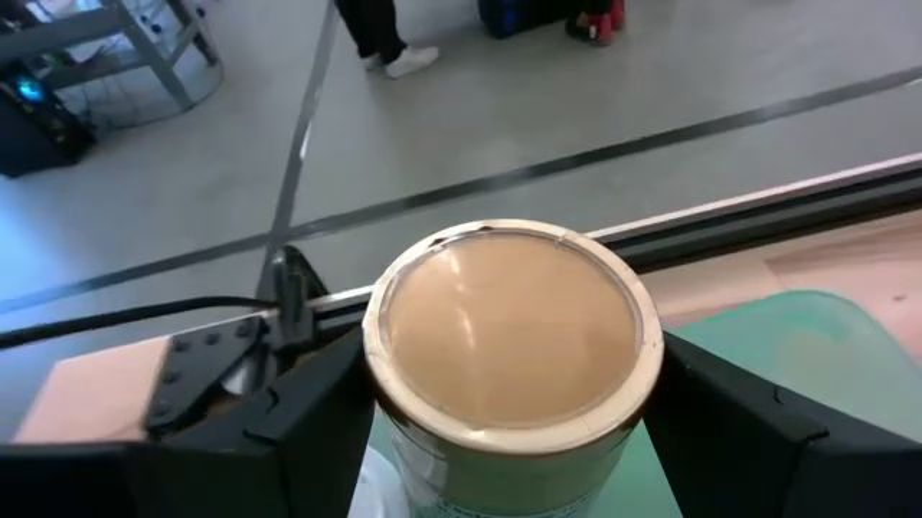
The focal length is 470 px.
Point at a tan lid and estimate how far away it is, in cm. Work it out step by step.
Pixel: (502, 334)
Endpoints: (366, 336), (660, 336)
Span in pixels = 660 - 366 = 294 px
Actual span ~ 5.5 cm
Depth = focal length * actual span / span in pixels = 470 * 5.5 / 294 = 8.8 cm
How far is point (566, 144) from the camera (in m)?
1.713
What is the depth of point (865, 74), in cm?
159.7
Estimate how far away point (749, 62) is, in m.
1.781
